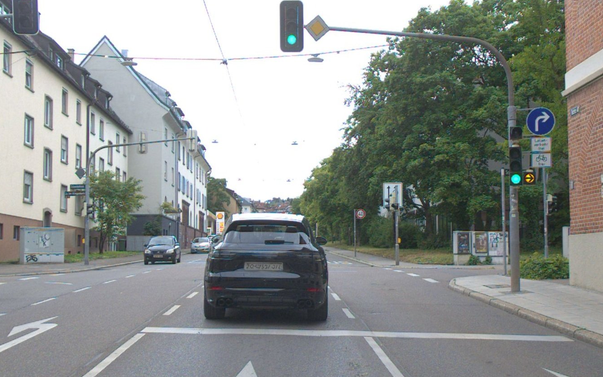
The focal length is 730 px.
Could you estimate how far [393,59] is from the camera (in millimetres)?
42385

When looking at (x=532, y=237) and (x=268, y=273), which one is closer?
(x=268, y=273)

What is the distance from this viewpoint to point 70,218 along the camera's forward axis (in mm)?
46494

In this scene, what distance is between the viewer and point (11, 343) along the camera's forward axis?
379 inches

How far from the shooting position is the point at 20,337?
1007 cm

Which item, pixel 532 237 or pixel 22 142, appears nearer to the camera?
pixel 22 142

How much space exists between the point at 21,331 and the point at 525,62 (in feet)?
51.6

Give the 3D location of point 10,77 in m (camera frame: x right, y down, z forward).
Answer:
(-14.52, -5.25, 36.47)

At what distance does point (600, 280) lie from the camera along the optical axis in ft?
49.1

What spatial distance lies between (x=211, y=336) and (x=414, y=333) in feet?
9.54

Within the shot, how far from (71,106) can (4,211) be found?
1330cm

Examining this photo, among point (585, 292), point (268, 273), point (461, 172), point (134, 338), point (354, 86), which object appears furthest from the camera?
point (354, 86)

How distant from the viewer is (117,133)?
60549 millimetres

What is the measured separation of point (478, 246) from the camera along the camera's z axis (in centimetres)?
3338

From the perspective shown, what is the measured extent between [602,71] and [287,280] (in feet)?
27.6

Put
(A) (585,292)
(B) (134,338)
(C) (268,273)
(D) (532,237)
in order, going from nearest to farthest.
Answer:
(B) (134,338), (C) (268,273), (A) (585,292), (D) (532,237)

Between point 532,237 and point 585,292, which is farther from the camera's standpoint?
point 532,237

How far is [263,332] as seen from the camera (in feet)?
33.5

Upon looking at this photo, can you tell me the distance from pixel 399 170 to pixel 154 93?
3262cm

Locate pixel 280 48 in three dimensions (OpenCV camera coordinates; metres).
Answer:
(-0.46, -2.90, 15.92)

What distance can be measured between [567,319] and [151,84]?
5960cm

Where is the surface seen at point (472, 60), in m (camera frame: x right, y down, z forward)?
(10.99, -7.81, 47.04)

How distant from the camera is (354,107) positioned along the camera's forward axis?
51482 millimetres
